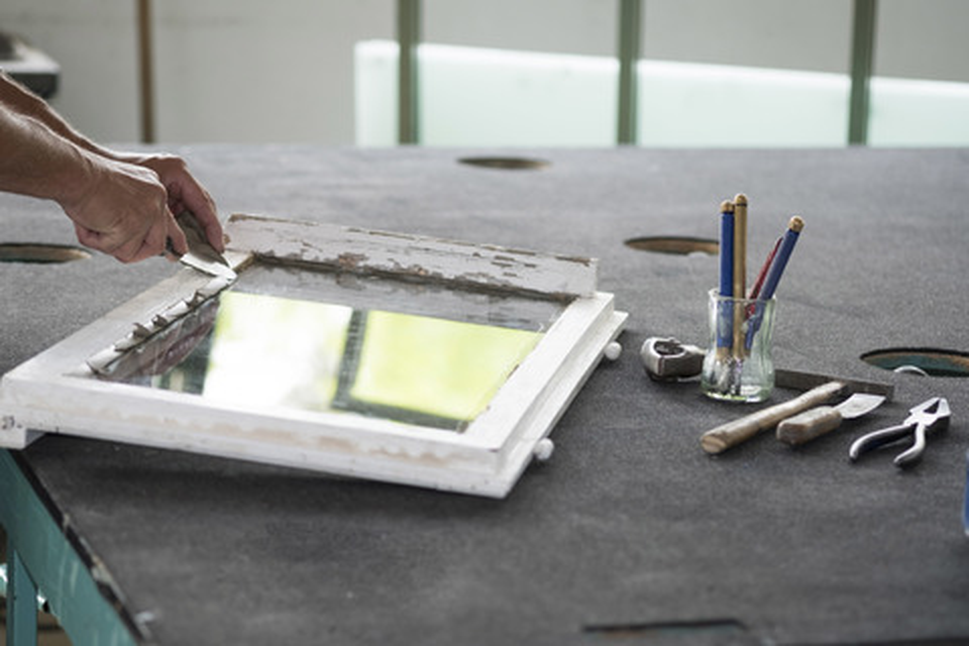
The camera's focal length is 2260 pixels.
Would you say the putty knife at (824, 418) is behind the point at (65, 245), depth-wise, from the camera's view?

no

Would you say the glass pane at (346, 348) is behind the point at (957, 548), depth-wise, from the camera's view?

yes

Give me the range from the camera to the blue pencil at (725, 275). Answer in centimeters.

259.5 centimeters

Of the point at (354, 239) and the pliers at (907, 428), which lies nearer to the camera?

the pliers at (907, 428)

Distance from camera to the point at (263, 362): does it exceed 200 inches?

no

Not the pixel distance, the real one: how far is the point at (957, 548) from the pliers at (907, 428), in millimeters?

275 millimeters

